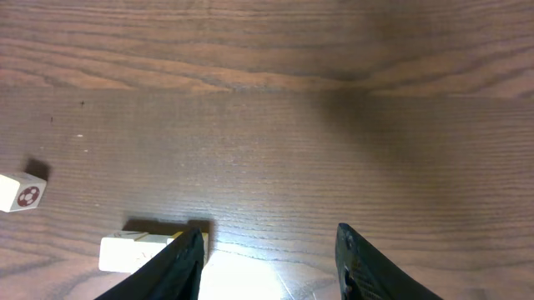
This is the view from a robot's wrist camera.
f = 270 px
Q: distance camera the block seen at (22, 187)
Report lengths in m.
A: 0.257 m
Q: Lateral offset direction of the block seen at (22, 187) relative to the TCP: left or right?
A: Left
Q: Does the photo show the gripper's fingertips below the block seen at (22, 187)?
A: Yes
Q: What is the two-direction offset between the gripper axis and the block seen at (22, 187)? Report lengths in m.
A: Left: 0.232 m and down: 0.069 m
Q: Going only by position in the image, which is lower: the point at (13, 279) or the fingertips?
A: The point at (13, 279)
